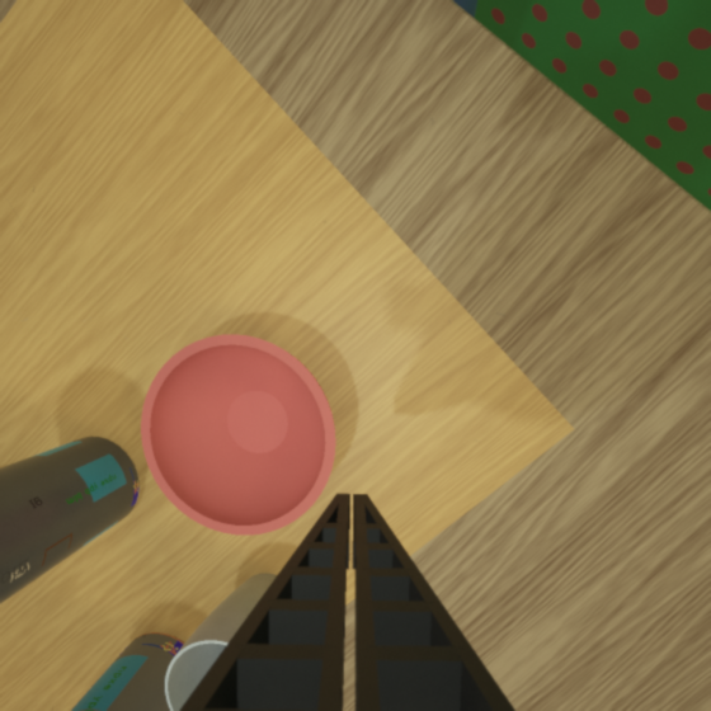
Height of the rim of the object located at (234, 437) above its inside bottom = 28 mm
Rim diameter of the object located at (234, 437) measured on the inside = 88 mm
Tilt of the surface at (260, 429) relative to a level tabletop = 0 deg
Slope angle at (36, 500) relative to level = 90 deg
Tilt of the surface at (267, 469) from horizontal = 35 deg
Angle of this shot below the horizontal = 80 deg
